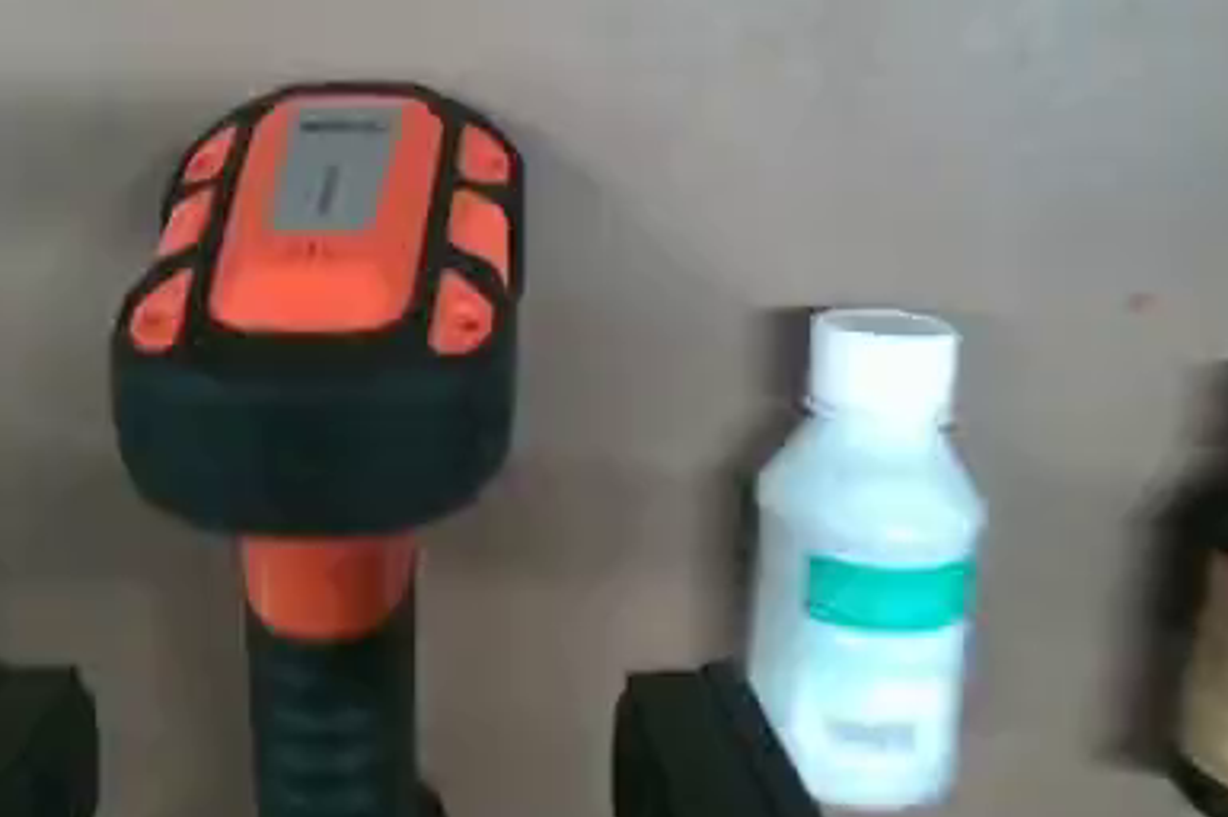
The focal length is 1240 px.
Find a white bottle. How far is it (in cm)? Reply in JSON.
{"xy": [869, 502], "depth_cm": 24.7}
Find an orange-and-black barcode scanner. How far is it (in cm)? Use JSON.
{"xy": [310, 365], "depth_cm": 19.0}
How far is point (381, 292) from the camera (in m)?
0.201
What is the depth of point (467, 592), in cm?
29.6
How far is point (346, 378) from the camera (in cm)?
18.8
